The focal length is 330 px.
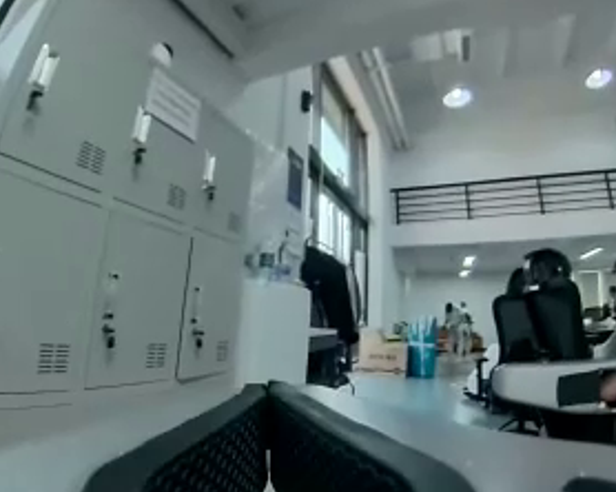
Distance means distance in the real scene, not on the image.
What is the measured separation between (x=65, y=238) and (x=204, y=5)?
1610 millimetres

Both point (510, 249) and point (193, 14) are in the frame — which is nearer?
point (193, 14)

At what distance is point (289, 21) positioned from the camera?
179.8 cm

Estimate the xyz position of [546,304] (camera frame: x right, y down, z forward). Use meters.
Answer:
(1.181, 0.299, 1.531)

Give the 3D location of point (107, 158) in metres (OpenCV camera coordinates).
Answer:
(-0.474, -0.207, 0.690)

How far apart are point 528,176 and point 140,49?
654.4cm

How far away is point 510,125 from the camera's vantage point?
5659 millimetres

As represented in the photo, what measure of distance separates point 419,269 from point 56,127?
654.9 centimetres

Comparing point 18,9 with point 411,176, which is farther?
point 411,176

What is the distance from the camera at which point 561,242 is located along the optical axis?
5.499 m

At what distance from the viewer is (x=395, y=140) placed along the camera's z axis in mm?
6663

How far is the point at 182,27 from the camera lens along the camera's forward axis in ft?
4.991

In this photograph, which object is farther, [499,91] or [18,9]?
[499,91]

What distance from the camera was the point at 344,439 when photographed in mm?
78

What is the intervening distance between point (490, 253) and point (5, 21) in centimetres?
705.1

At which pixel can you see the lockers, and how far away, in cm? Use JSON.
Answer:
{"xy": [100, 295], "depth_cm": 67.4}

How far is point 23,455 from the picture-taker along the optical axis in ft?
1.477

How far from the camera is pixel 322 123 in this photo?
428.4 cm
